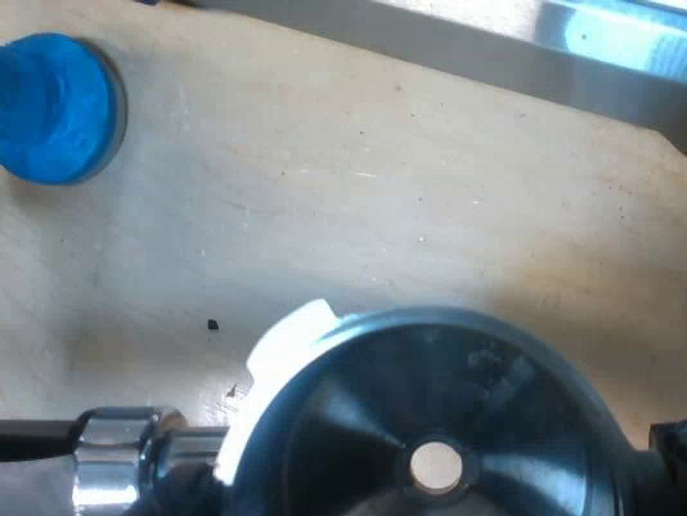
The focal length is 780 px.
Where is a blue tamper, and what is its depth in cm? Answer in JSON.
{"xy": [50, 110], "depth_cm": 25.3}
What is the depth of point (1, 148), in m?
0.265
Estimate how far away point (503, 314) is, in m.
0.248
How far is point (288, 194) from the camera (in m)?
0.261
